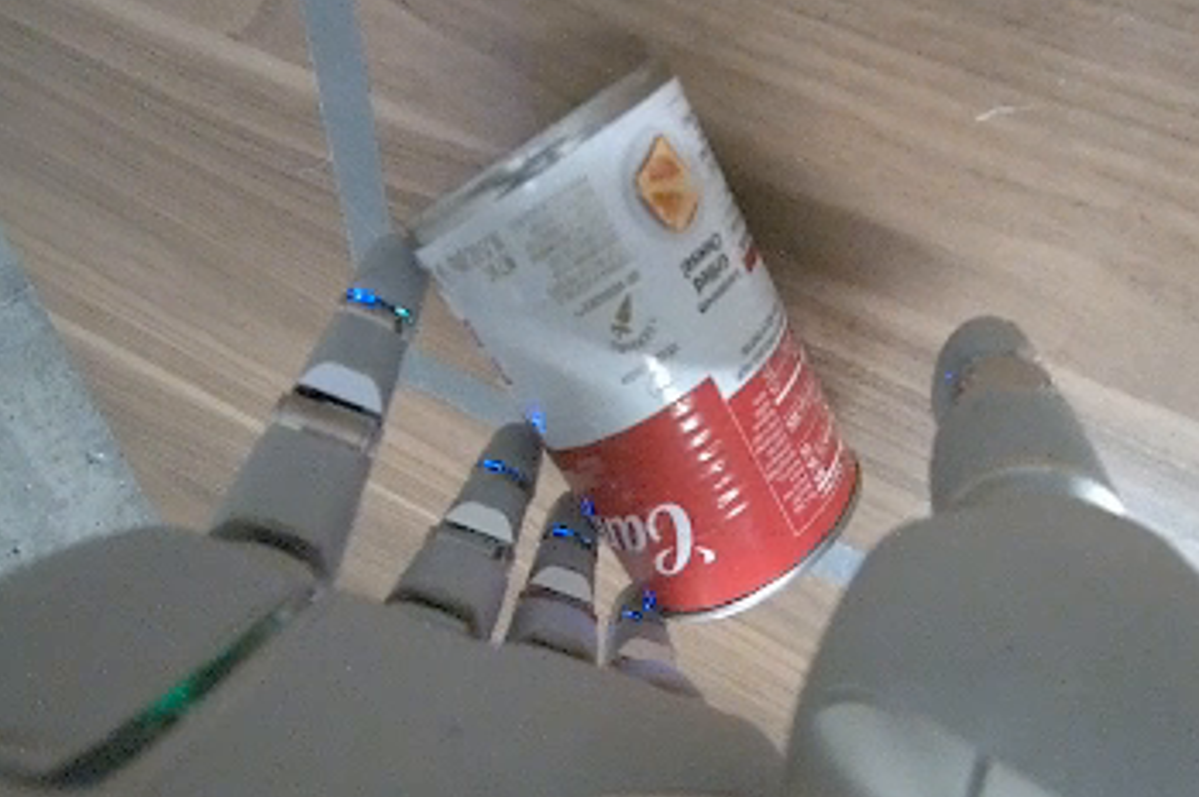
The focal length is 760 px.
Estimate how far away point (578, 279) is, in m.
0.146
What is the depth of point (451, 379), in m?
0.277
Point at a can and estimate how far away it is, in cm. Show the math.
Position in the image: (592, 262)
Edge pixels: (530, 144), (807, 562)
Apparent size = √((807 - 530)² + (562 - 144)²) = 501 px
True size ≈ 10.1 cm
Depth = focal length × true size / apparent size = 760 × 10.1 / 501 = 15.3 cm
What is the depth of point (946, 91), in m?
0.154
